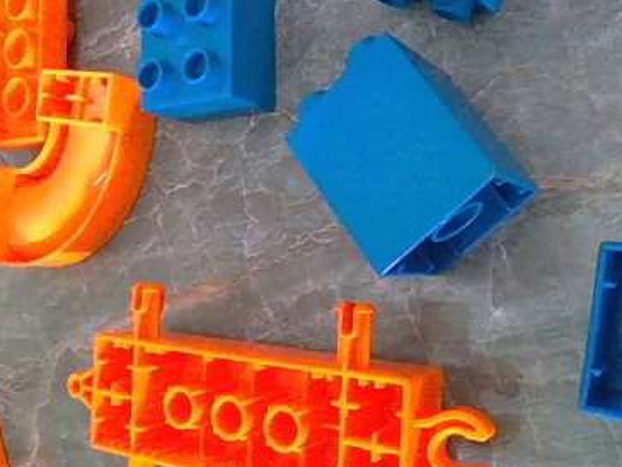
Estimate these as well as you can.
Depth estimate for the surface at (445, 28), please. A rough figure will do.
around 16 cm

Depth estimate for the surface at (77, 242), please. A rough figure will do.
around 21 cm

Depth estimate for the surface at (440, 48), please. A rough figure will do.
around 16 cm

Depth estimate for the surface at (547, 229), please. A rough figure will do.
around 14 cm

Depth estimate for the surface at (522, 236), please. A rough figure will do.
around 15 cm

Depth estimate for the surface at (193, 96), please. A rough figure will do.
around 18 cm

